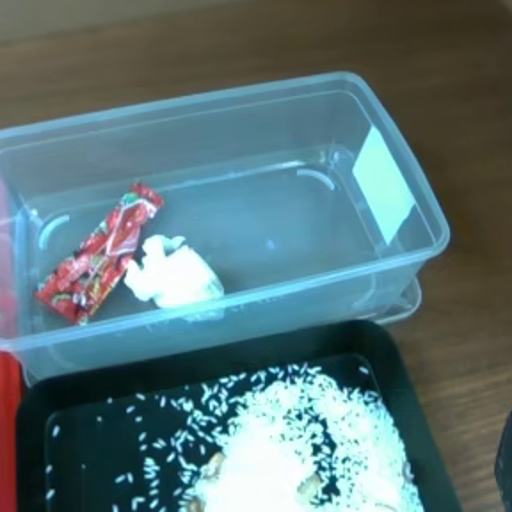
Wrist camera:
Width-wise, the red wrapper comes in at 4 cm.
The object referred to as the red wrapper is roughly 13 cm long.
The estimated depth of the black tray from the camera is 40 cm.
